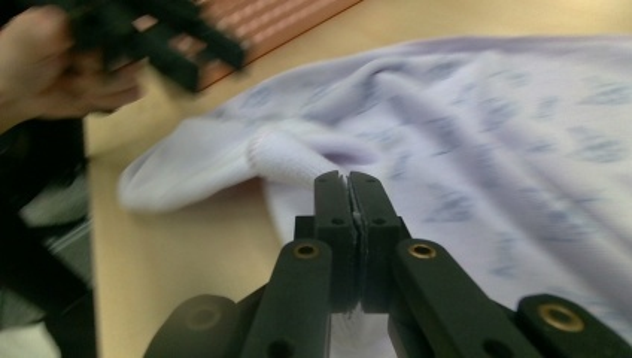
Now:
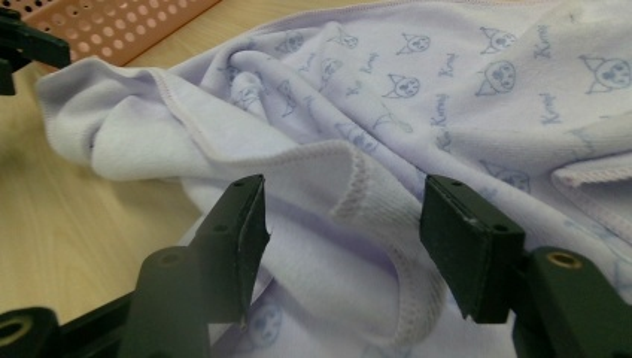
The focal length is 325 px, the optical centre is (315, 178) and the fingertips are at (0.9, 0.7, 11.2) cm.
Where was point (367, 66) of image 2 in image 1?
[541, 111]
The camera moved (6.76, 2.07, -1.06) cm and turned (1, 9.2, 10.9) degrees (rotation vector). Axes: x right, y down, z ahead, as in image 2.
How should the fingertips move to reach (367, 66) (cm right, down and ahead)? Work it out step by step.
Match in image 1: (541, 111)
Lens distortion: small
With the camera's turn undone = (541, 111) rotated by (-1, -9.2, -10.9) degrees = (456, 89)
Shift in x = 456 - 367 = 89 px
Pixels from centre = 456 - 315 = 141 px
Depth = (focal length · move right - pixels from centre · move ahead) / shift = (325 · 6.76 - 141 · (-1.06)) / 89 = (2197 - (-149.46)) / 89 = 2346.46 / 89 = 26.4 cm
Right of the camera = (x - centre x) · depth / focal length = (367 - 315) · 26.4 / 325 = 4.2 cm
Down from the camera = (y - centre y) · depth / focal length = (66 - 178) · 26.4 / 325 = -9.1 cm
Offset = (right, down, depth) - fingertips = (4.2, -9.1, 26.4) - (0.9, 0.7, 11.2) = (3.3, -9.8, 15.2) cm
Between the fingers? no
